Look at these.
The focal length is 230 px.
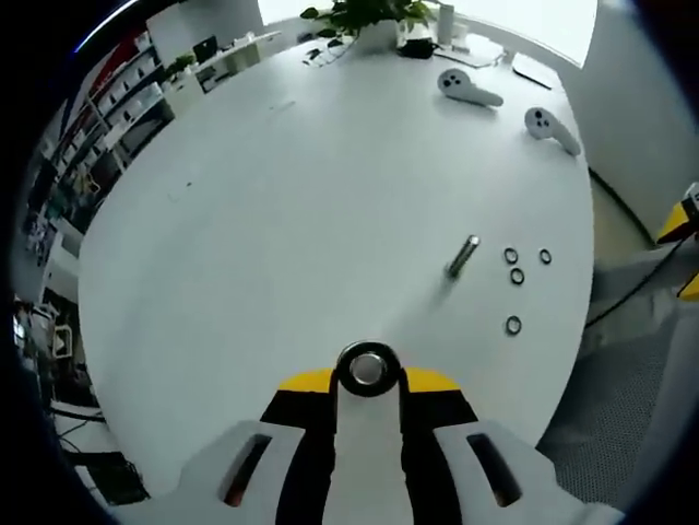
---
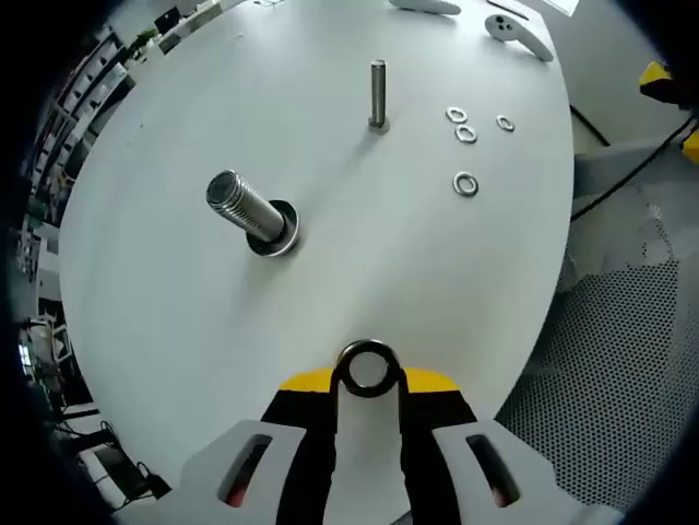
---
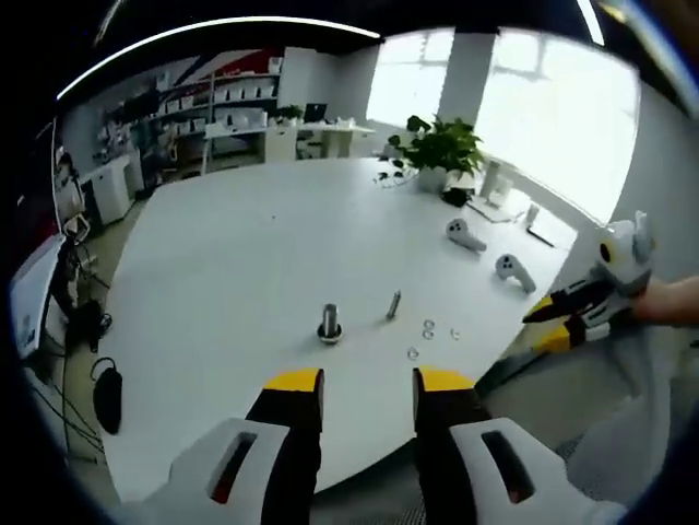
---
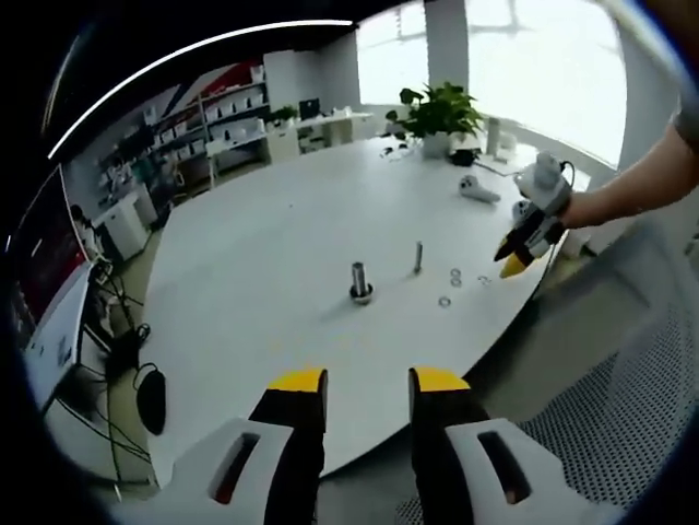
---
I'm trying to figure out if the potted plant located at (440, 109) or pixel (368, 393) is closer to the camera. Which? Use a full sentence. The potted plant located at (440, 109) and pixel (368, 393) differ in depth, and the closer of them is pixel (368, 393).
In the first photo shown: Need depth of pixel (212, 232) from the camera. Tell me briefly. Pixel (212, 232) lies at roughly 248 millimeters from the camera.
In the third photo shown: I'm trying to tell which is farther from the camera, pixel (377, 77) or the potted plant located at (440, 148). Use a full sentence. For pixel (377, 77) versus the potted plant located at (440, 148), the deeper object is pixel (377, 77).
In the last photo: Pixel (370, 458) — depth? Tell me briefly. The picture puts pixel (370, 458) at a depth of 191 millimeters.
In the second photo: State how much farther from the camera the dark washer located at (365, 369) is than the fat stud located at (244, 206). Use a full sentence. The additional distance from the camera to the dark washer located at (365, 369), beyond the fat stud located at (244, 206), is 43 millimeters.
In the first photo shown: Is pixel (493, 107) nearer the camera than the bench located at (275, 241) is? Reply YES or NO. NO.
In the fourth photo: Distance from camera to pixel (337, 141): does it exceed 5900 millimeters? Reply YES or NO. NO.
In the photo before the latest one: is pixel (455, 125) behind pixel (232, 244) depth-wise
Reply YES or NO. YES.
